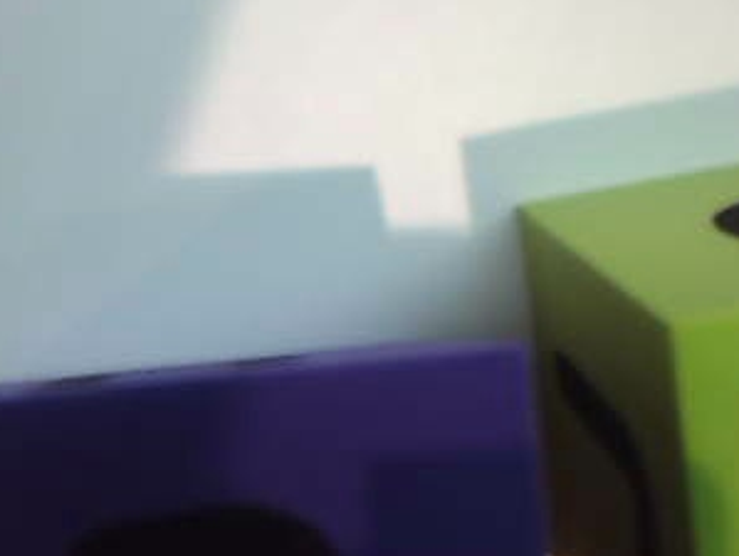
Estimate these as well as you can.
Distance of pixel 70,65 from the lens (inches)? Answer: 5.0 inches.
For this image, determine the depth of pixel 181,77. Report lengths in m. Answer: 0.128 metres.
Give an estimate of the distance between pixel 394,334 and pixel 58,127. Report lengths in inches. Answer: 1.9 inches.
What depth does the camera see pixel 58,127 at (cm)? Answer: 12.8 centimetres.
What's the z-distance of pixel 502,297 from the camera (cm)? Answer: 14.0 centimetres.
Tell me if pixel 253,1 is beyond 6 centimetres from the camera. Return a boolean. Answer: True
